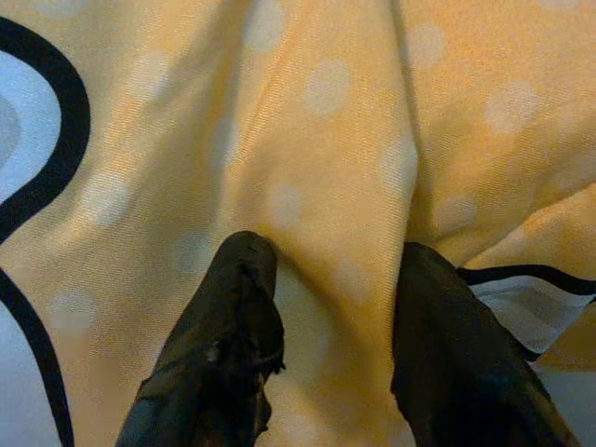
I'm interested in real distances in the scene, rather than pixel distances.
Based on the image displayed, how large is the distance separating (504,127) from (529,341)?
6.3cm

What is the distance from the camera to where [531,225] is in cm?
9.5

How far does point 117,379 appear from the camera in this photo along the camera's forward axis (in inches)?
3.85

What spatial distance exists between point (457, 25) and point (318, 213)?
0.172 feet

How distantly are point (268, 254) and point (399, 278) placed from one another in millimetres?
30

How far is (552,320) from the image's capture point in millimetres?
104

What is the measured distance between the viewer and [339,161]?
0.285 ft

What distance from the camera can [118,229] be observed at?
0.296ft

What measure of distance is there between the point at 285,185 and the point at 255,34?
0.04 m

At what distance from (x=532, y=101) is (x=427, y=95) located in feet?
0.07

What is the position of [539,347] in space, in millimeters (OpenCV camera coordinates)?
(70, 37, 107)

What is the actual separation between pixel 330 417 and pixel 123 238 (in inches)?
2.92

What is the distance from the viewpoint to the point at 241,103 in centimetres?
9.2

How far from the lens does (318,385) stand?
0.10 m

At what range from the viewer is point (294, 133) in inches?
3.49

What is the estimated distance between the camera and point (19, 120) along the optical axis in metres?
0.09

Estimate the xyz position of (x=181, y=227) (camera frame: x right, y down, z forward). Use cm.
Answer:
(-3.0, 0.3, 9.7)

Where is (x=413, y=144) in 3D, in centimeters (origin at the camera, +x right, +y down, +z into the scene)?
(2.6, -1.6, 8.3)
